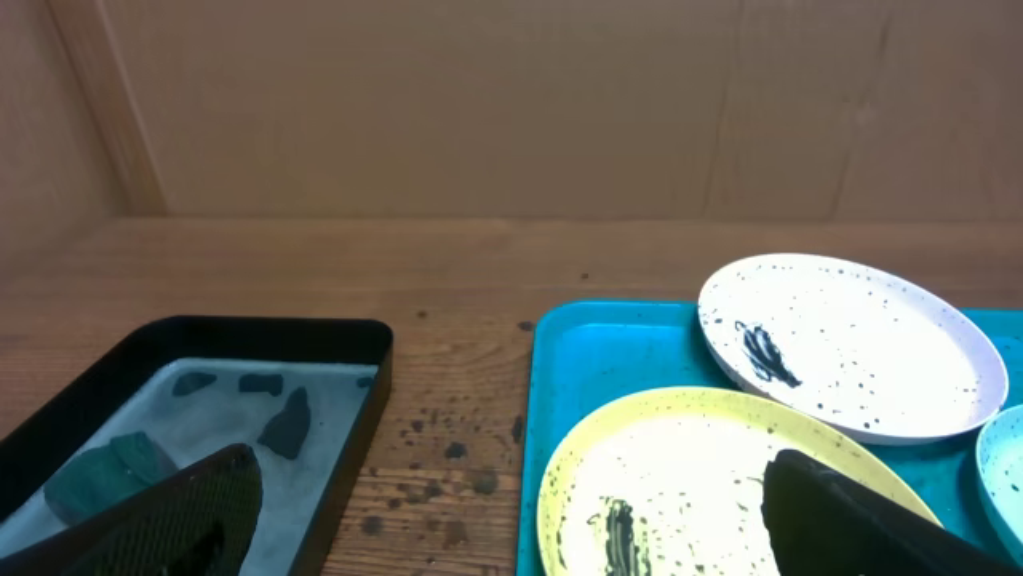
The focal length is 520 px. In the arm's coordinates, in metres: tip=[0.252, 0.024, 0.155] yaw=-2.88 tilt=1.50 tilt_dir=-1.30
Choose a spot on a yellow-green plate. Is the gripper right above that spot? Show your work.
Yellow-green plate: at (702, 479)
Spot straight below the gripper: below the image
Gap right in the image: about 0.102 m
Gap up in the image: about 0.128 m
Image right, in the arm's axes = (cos(yaw), sin(yaw)) = (cos(-2.88), sin(-2.88)) = (-0.966, -0.259)
Image up, in the arm's axes = (-sin(yaw), cos(yaw)) = (0.259, -0.966)
Move = gap right * image right + gap up * image up = 0.102 * (-0.966, -0.259) + 0.128 * (0.259, -0.966) = (-0.065, -0.150) m
Goal = tip + move = (0.252, 0.024) + (-0.065, -0.150) = (0.187, -0.126) m
Length of the move = sqrt((-0.065)^2 + (-0.150)^2) = 0.163 m
Lined up (within 0.02 m)? 0.163 >= 0.02, so no
